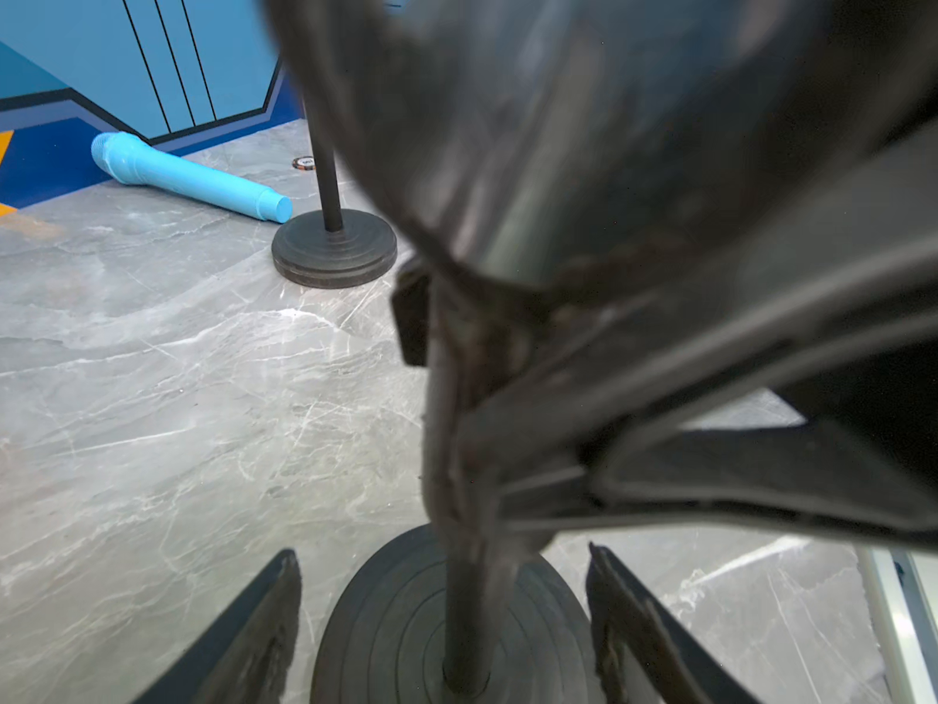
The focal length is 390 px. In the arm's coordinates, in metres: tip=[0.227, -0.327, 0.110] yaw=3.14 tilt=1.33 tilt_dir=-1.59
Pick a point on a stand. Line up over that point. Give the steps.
Stand: pixel (382, 640)
Going straight down, the gripper lands at: (429, 669)
Error right in the picture ≈ -0.020 m
Error up in the picture ≈ 0.008 m
Picture right, in the arm's axes = (cos(yaw), sin(yaw)) = (cos(3.14), sin(3.14)) = (-1.000, 0.002)
Picture up, in the arm's axes = (-sin(yaw), cos(yaw)) = (-0.002, -1.000)
Move = error right × picture right + error up × picture up = -0.020 × (-1.000, 0.002) + 0.008 × (-0.002, -1.000) = (0.020, -0.008) m
New position = tip + move = (0.227, -0.327) + (0.020, -0.008) = (0.247, -0.335) m
Distance to move = √(0.020² + (-0.008)²) = 0.022 m
Lined up before the move (within 0.02 m)? 0.022 ≥ 0.02, so no
